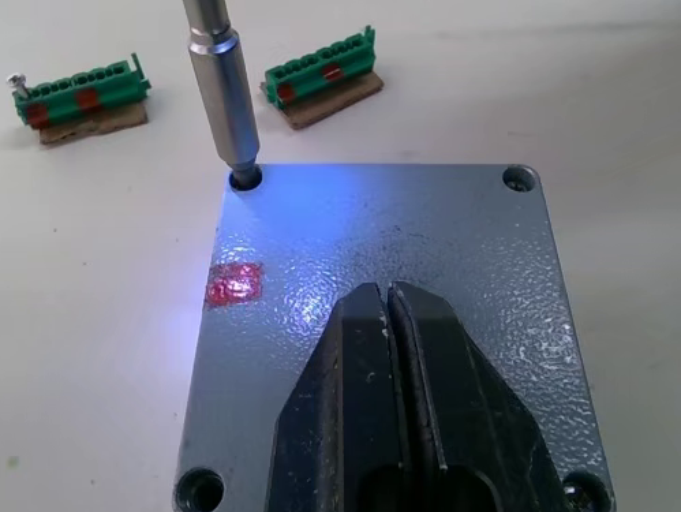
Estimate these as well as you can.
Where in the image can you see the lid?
(367, 232)

